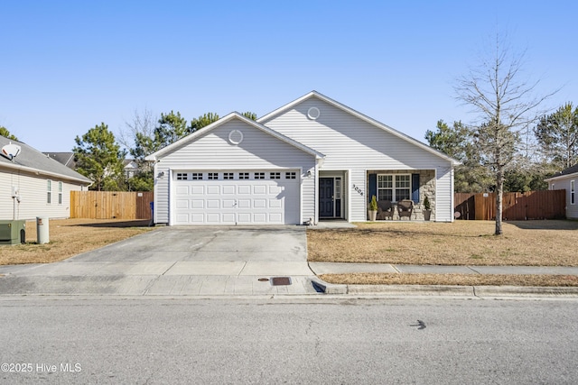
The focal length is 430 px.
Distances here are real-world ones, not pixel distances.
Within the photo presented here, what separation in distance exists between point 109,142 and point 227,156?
74.2 feet

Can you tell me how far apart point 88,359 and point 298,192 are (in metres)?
14.5

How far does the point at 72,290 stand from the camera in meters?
8.38

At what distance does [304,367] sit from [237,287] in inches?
164

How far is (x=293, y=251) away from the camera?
1218cm

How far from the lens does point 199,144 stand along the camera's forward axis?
18.9 metres

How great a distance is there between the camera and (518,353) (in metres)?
4.86

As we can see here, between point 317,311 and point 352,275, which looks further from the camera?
point 352,275

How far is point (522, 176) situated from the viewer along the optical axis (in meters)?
36.1

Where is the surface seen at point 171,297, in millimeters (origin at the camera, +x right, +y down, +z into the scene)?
(-2175, 1950, 7906)

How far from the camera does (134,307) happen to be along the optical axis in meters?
7.13

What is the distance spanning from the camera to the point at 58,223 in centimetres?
2414

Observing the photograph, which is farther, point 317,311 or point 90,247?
point 90,247

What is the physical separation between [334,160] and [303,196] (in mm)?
4191

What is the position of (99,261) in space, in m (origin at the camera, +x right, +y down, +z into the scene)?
(-4.71, 1.73, 10.66)

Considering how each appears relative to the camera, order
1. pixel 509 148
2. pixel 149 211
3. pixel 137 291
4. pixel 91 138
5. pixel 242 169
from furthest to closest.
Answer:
pixel 91 138 > pixel 149 211 > pixel 242 169 > pixel 509 148 > pixel 137 291

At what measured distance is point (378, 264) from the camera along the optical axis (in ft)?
33.8

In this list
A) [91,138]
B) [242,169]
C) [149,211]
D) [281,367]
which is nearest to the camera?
[281,367]

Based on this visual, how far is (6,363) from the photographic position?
4566mm

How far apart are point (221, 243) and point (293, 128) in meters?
10.6

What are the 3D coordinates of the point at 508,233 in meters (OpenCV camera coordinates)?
(8.59, 1.59, 16.73)

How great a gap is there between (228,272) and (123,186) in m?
33.2

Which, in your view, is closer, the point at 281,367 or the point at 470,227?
the point at 281,367
